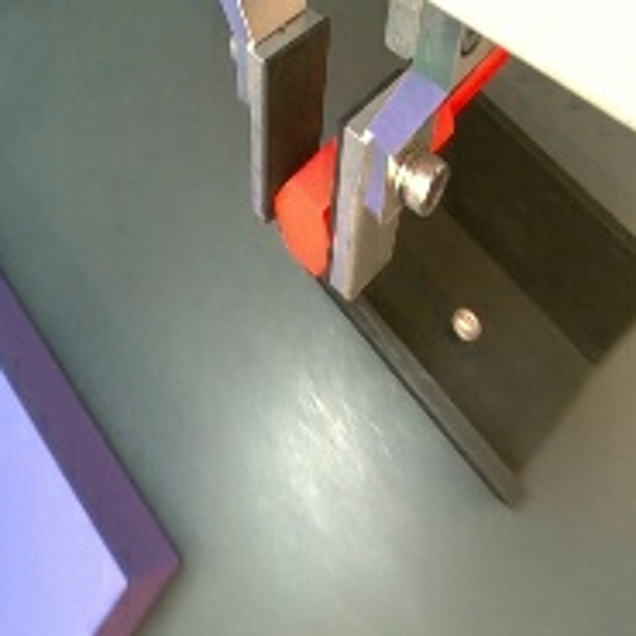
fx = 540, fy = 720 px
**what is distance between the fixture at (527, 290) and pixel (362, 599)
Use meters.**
0.125 meters.

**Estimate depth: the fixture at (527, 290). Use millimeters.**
237 millimeters.

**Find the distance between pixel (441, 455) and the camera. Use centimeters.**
24.2 centimeters.

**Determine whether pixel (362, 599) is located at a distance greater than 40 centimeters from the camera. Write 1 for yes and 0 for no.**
0

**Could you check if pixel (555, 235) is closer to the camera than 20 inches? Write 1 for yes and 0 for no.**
1

